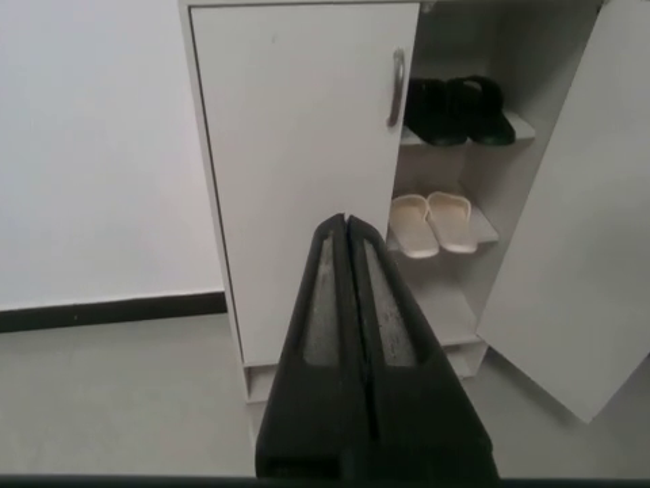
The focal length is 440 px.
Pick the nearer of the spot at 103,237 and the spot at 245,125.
the spot at 245,125
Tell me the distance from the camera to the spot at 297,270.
685 mm
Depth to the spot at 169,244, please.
964 mm
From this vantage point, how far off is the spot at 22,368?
977 mm
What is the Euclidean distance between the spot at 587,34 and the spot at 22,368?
1223 mm
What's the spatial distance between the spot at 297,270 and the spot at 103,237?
491 mm
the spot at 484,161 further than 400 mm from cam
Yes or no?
yes
